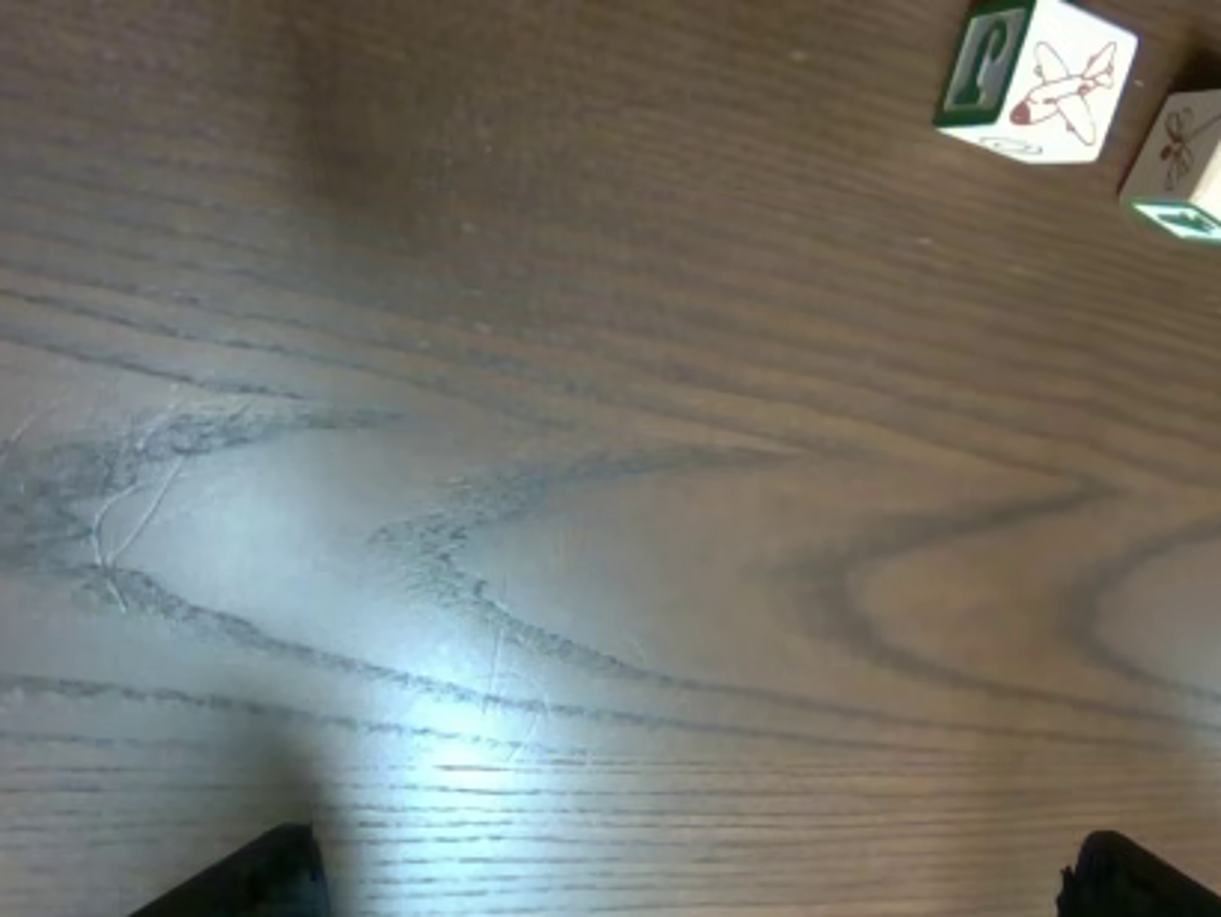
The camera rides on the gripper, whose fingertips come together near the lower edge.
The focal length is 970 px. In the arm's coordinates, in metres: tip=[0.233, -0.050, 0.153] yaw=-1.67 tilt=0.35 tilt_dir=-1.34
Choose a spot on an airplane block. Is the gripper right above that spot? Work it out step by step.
Airplane block: at (1043, 58)
Going straight down, the gripper lands at: (477, 460)
Offset right in the picture ≈ 0.130 m
Offset up in the picture ≈ 0.094 m
Picture right, in the arm's axes = (cos(yaw), sin(yaw)) = (cos(-1.67), sin(-1.67)) = (-0.099, -0.995)
Picture up, in the arm's axes = (-sin(yaw), cos(yaw)) = (0.995, -0.099)
Move = offset right * picture right + offset up * picture up = 0.130 * (-0.099, -0.995) + 0.094 * (0.995, -0.099) = (0.081, -0.139) m
New position = tip + move = (0.233, -0.050) + (0.081, -0.139) = (0.314, -0.189) m
Length of the move = sqrt(0.081^2 + (-0.139)^2) = 0.161 m
Lined up (within 0.02 m)? 0.161 >= 0.02, so no
